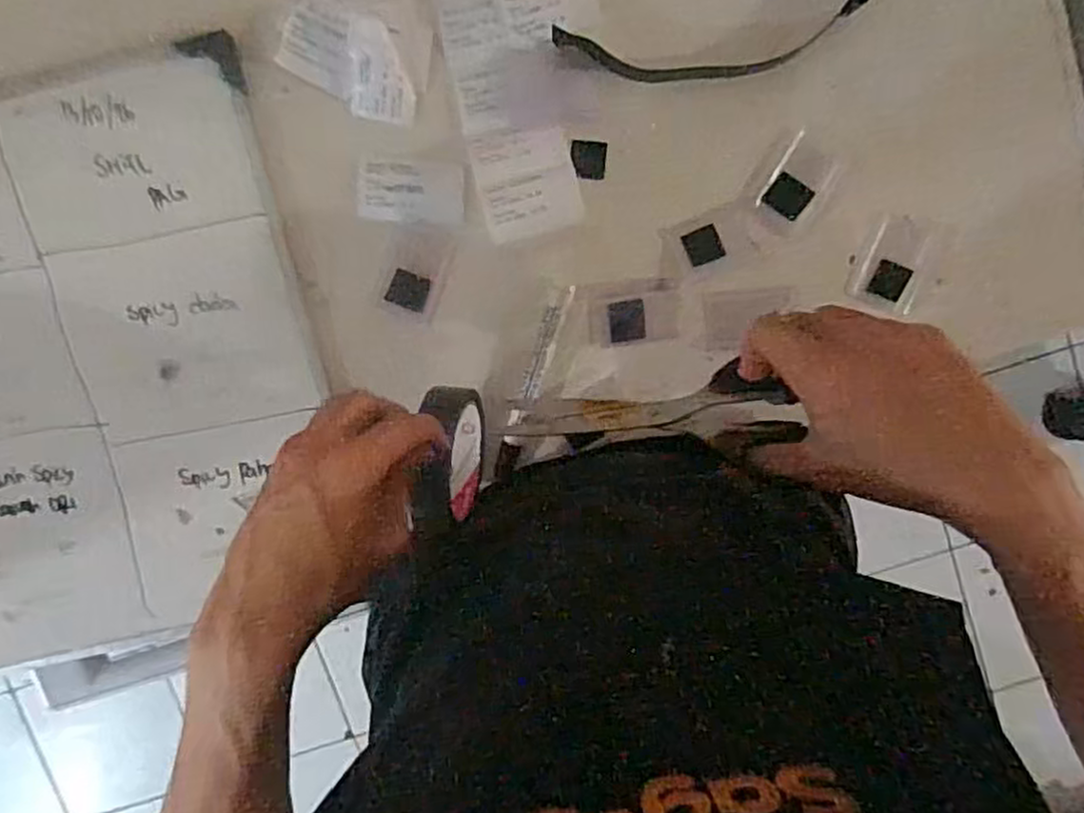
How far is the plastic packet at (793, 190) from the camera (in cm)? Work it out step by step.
Endpoints: (826, 150), (757, 224)
Actual span ≈ 6.9 cm
Apparent span = √((826 - 757)² + (224 - 150)²) = 101 px
Focal length ≈ 740 px
Depth = focal length × actual span / apparent span = 740 × 6.9 / 101 = 50.6 cm
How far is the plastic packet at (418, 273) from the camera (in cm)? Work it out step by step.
Endpoints: (431, 229), (404, 317)
Actual span ≈ 6.4 cm
Apparent span = √((431 - 404)² + (317 - 229)²) = 92 px
Depth = focal length × actual span / apparent span = 740 × 6.4 / 92 = 51.5 cm
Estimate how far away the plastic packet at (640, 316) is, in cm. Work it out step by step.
Endpoints: (588, 312), (679, 312)
Actual span ≈ 6.4 cm
Apparent span = 679 - 588 = 91 px
Depth = focal length × actual span / apparent span = 740 × 6.4 / 91 = 52.0 cm
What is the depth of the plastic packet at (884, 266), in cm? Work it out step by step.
Endpoints: (904, 216), (879, 314)
Actual span ≈ 7.1 cm
Apparent span = √((904 - 879)² + (314 - 216)²) = 101 px
Depth = focal length × actual span / apparent span = 740 × 7.1 / 101 = 52.0 cm
